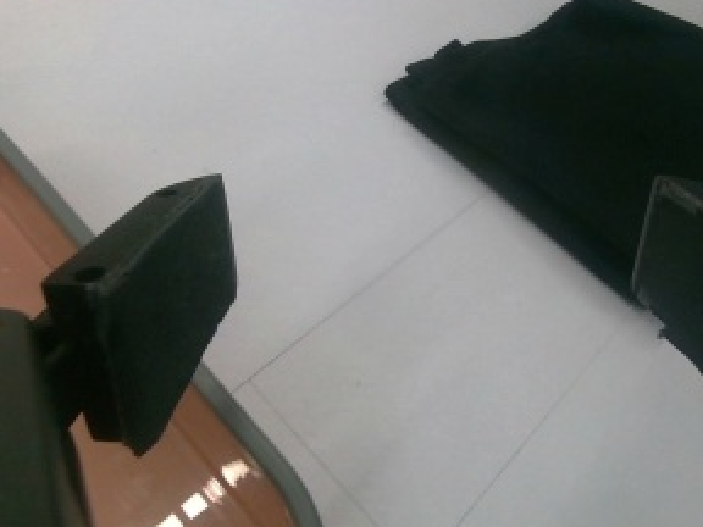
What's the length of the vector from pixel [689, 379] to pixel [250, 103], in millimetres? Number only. 259
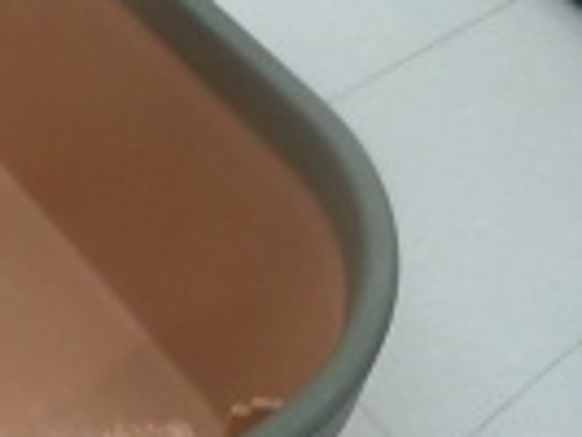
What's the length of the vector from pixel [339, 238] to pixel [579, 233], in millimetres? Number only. 134
